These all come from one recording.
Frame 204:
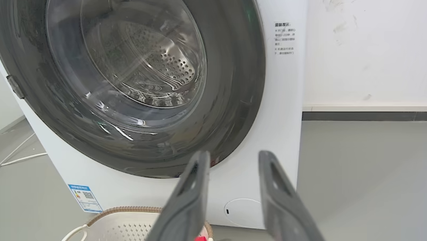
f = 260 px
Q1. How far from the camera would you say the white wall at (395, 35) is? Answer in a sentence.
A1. I'd say 87.4 cm.

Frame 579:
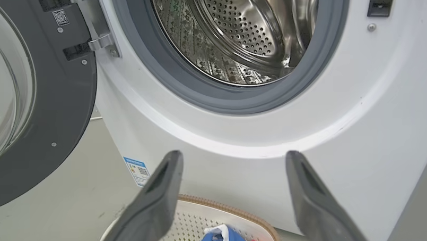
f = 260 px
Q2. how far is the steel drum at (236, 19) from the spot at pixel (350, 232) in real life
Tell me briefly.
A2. Roughly 74.4 cm in a straight line.

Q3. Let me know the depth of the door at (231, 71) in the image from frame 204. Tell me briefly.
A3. About 40.9 cm.

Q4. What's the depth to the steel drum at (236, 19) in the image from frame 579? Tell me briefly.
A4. 74.7 cm, roughly.

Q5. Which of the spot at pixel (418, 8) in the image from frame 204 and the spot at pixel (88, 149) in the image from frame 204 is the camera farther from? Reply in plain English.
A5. The spot at pixel (418, 8) in the image from frame 204, by depth.

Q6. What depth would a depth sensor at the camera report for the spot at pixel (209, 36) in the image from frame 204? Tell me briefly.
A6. Looks like 40.2 cm.

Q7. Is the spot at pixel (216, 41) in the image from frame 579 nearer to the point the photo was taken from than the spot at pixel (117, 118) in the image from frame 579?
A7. no

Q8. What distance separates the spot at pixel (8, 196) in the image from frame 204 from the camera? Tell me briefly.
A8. About 95.4 cm from the camera.

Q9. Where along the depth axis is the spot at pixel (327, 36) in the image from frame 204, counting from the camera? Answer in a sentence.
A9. The camera is 92.6 cm from the spot at pixel (327, 36) in the image from frame 204.

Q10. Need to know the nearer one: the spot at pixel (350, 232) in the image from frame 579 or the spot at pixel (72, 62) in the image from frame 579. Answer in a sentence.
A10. Pretty sure it's the spot at pixel (350, 232) in the image from frame 579.

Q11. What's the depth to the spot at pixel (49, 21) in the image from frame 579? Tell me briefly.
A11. 40.4 cm, roughly.

